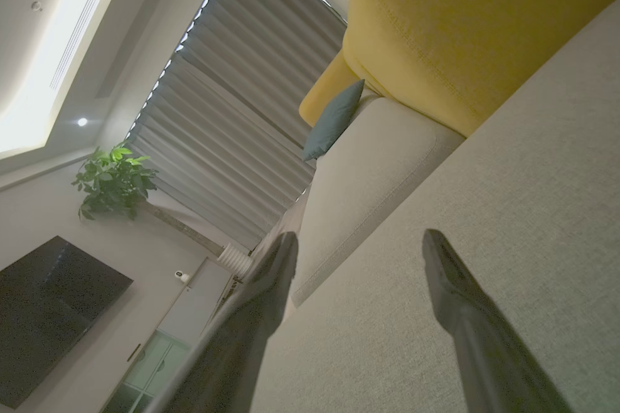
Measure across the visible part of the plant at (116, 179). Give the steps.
Physical size ≈ 74.5 cm
Endpoints: (88, 218), (133, 157)
Size in pixels = √((133 − 88)² + (218 − 157)²) = 76 px
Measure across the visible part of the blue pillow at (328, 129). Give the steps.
Physical size ≈ 50.8 cm
Endpoints: (311, 158), (356, 82)
Size in pixels = √((356 − 311)² + (158 − 82)²) = 88 px
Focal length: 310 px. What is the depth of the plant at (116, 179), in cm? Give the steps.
Distance = focal length × physical size / size in pixels = 310 × 74.5 / 76 = 303.9 cm
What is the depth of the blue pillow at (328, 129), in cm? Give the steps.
Distance = focal length × physical size / size in pixels = 310 × 50.8 / 88 = 179.0 cm
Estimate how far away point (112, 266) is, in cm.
278.2
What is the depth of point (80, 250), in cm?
259.9
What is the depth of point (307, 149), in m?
1.907
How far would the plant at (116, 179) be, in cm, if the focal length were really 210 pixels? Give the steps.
Distance = focal length × physical size / size in pixels = 210 × 74.5 / 76 = 205.9 cm
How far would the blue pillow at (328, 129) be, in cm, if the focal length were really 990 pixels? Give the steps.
Distance = focal length × physical size / size in pixels = 990 × 50.8 / 88 = 571.5 cm
